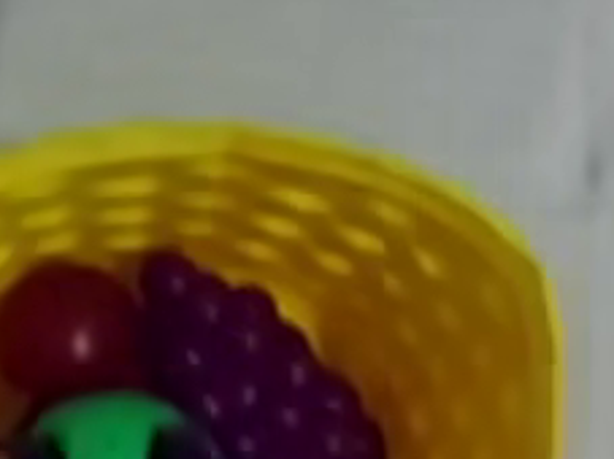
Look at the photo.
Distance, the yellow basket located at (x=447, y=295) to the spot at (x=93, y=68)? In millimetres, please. About 167 mm, straight-line.
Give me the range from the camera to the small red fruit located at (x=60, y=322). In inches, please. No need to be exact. Depth: 13 in.
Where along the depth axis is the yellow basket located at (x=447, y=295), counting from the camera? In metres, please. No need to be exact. 0.32 m from the camera.
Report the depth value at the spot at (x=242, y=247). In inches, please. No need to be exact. The camera is 14 in from the spot at (x=242, y=247).
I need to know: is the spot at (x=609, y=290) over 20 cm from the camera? Yes
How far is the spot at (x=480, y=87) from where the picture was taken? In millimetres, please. Estimated at 425 mm.
